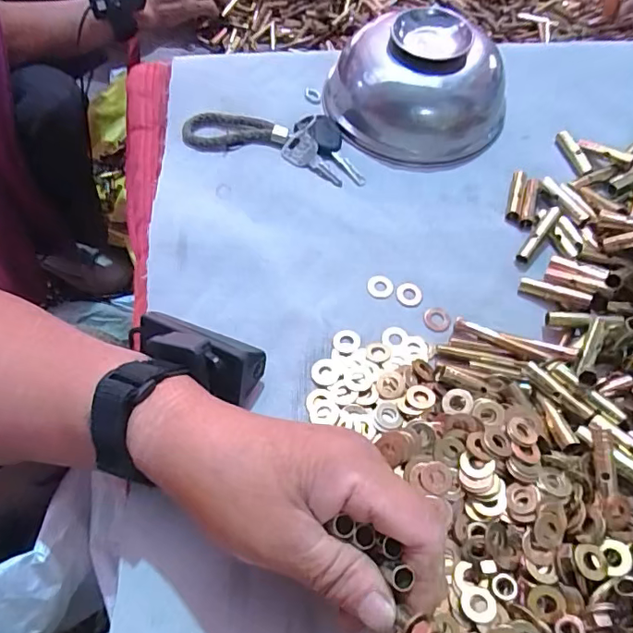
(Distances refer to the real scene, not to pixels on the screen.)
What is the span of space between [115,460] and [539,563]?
20.5 centimetres

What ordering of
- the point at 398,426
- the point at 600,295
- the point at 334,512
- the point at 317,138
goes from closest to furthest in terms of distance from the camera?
the point at 334,512 < the point at 398,426 < the point at 600,295 < the point at 317,138

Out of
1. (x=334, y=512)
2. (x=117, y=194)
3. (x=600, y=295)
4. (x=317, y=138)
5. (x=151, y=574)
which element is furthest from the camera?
(x=117, y=194)

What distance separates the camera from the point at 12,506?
12.51 inches

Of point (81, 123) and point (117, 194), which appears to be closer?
point (81, 123)

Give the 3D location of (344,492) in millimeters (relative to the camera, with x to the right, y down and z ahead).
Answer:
(11, 68, 196)

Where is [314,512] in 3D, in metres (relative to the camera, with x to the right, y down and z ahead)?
(-0.001, 0.078, 0.199)

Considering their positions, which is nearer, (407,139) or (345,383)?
(345,383)

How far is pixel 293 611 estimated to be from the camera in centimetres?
24.1

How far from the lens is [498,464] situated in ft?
0.871

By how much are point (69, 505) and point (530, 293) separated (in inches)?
12.64

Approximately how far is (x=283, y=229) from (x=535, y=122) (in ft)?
0.794

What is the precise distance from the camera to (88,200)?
81.3 centimetres

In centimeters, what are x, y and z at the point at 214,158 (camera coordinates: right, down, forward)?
(-7.5, -11.5, 38.7)

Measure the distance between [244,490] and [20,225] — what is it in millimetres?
811

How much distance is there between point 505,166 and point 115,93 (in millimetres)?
964

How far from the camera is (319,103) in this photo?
1.403 feet

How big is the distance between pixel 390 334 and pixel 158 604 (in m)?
0.197

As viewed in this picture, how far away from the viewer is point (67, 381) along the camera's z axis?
238 mm

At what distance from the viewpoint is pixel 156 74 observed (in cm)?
42.4

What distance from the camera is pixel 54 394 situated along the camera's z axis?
0.783 feet

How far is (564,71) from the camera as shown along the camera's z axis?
470 mm
